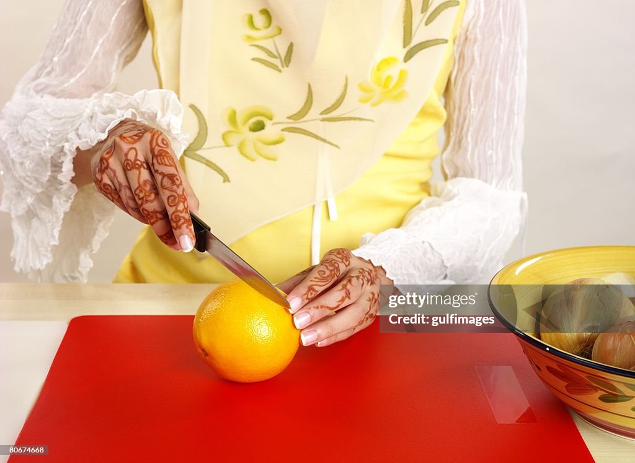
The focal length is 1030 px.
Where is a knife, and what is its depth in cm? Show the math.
Location: (234, 262)
Endpoints: (190, 215), (289, 309)
Size in the image = √((289 − 190)² + (309 − 215)²) = 137 px
Actual size ≈ 11.0 cm
Depth = focal length × actual size / size in the image = 1030 × 11.0 / 137 = 82.7 cm
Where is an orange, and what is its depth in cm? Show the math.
Location: (244, 333)
Endpoints: (201, 304), (289, 362)
Size in the image = √((289 − 201)² + (362 − 304)²) = 105 px
Actual size ≈ 8.3 cm
Depth = focal length × actual size / size in the image = 1030 × 8.3 / 105 = 81.4 cm
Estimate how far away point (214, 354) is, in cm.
80.8
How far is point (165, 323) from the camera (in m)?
0.934
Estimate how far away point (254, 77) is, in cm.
109.7
